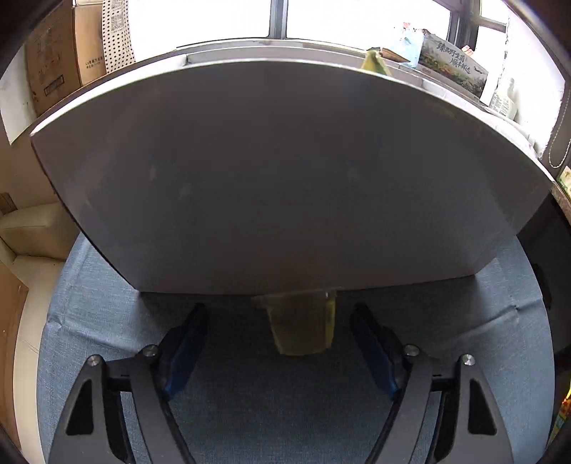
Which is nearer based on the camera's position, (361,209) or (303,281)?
(361,209)

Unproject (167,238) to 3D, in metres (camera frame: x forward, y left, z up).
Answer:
(0.081, 0.046, 0.004)

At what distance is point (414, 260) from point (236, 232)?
0.095 meters

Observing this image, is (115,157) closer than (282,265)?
Yes

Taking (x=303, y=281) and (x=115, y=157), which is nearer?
(x=115, y=157)

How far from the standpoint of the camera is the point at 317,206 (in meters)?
0.072

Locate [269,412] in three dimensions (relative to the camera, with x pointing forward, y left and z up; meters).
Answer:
(0.091, 0.006, -0.086)

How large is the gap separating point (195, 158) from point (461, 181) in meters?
0.094

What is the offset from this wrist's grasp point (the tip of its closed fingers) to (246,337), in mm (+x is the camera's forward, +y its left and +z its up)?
(-16, 19, -16)

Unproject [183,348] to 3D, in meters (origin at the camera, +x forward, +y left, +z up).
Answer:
(0.079, 0.041, -0.042)

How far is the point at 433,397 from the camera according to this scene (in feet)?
0.295

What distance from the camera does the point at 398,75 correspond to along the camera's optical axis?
6.72 inches

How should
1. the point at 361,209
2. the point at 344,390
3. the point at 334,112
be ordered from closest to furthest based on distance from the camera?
the point at 334,112 → the point at 361,209 → the point at 344,390

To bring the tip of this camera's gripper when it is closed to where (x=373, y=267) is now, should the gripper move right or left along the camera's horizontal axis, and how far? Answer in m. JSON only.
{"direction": "right", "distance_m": 0.048}

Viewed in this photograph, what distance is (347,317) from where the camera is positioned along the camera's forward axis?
0.124 metres

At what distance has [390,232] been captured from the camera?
0.085 metres

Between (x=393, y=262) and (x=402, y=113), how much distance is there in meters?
0.081

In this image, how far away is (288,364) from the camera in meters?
0.107

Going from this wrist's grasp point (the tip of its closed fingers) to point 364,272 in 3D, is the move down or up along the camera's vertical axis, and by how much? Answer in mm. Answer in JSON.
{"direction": "up", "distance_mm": 21}

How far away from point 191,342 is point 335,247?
0.077 m

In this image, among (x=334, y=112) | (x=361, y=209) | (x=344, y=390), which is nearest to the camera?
(x=334, y=112)

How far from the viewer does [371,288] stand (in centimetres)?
13.1

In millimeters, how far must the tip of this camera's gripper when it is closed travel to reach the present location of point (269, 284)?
21

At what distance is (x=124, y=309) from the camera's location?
0.116m

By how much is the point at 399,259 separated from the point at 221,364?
0.111 metres

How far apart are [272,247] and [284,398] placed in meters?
0.080

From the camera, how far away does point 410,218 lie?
0.257ft
